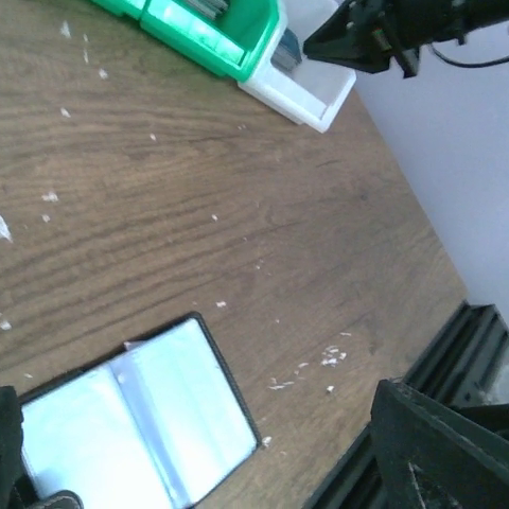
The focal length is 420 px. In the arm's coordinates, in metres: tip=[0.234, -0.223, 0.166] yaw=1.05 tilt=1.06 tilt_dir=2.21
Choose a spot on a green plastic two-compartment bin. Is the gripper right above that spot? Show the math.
Green plastic two-compartment bin: pixel (228, 45)
Going straight down, the gripper lands at: (15, 447)
Error right in the picture ≈ 0.115 m
Error up in the picture ≈ 0.352 m
Picture right, in the arm's axes = (cos(yaw), sin(yaw)) = (cos(1.05), sin(1.05)) = (0.498, 0.867)
Picture up, in the arm's axes = (-sin(yaw), cos(yaw)) = (-0.867, 0.498)
Move = error right * picture right + error up * picture up = 0.115 * (0.498, 0.867) + 0.352 * (-0.867, 0.498) = (-0.248, 0.275) m
Target = tip + move = (0.234, -0.223) + (-0.248, 0.275) = (-0.014, 0.052) m
Length of the move = sqrt((-0.248)^2 + 0.275^2) = 0.370 m
Lined up (within 0.02 m)? 0.370 >= 0.02, so no
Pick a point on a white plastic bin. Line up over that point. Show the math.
White plastic bin: pixel (309, 95)
Going straight down, the gripper lands at: (15, 447)
Error right in the picture ≈ 0.227 m
Error up in the picture ≈ 0.355 m
Picture right, in the arm's axes = (cos(yaw), sin(yaw)) = (cos(1.05), sin(1.05)) = (0.498, 0.867)
Picture up, in the arm's axes = (-sin(yaw), cos(yaw)) = (-0.867, 0.498)
Move = error right * picture right + error up * picture up = 0.227 * (0.498, 0.867) + 0.355 * (-0.867, 0.498) = (-0.195, 0.374) m
Target = tip + move = (0.234, -0.223) + (-0.195, 0.374) = (0.039, 0.151) m
Length of the move = sqrt((-0.195)^2 + 0.374^2) = 0.422 m
Lined up before moving (within 0.02 m)? 0.422 >= 0.02, so no
